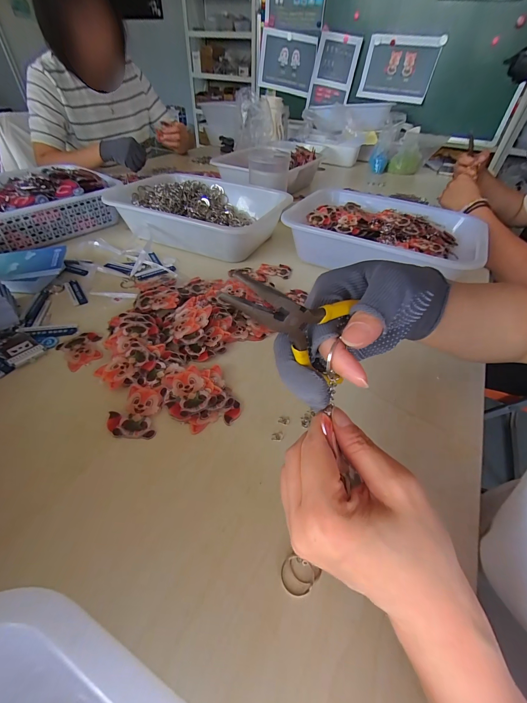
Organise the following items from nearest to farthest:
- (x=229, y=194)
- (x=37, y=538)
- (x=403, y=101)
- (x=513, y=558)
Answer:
(x=513, y=558) → (x=37, y=538) → (x=229, y=194) → (x=403, y=101)

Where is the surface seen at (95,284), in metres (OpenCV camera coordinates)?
(-0.281, -0.112, 0.477)

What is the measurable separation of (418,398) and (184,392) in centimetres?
27.0

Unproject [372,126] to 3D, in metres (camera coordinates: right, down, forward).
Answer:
(0.414, -0.857, 1.086)

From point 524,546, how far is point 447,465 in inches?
3.79

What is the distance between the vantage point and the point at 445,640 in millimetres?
131

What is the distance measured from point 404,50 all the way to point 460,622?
1.792 meters

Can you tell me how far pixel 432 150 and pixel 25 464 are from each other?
1368mm

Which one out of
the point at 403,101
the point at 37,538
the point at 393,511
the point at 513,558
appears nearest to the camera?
the point at 393,511

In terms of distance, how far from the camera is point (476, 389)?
1.123 ft

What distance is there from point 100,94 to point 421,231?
114.2cm

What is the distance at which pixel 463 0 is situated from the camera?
1.036 metres

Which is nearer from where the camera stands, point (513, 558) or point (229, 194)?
point (513, 558)

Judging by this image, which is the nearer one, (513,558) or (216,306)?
(513,558)

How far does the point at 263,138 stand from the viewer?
100.0 centimetres

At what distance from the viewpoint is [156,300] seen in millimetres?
426

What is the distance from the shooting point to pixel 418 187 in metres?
1.089

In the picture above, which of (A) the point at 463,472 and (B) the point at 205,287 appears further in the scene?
(B) the point at 205,287

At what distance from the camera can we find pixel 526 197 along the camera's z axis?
2.494 feet

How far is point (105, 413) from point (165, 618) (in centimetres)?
18.5

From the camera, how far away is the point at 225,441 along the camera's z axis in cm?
28.8

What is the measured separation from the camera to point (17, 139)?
3.616 feet

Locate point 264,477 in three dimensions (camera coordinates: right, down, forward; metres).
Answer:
(0.001, 0.117, 0.266)
